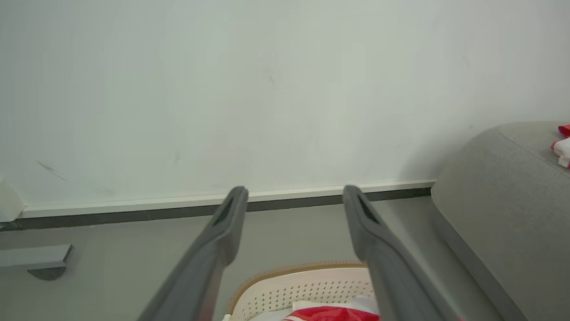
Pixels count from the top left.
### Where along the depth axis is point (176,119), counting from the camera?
47.2 cm.

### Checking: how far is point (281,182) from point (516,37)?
63.2 cm.

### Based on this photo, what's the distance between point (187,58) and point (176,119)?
12.3 cm.

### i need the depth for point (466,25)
46.2 cm.

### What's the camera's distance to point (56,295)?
43.6 cm.

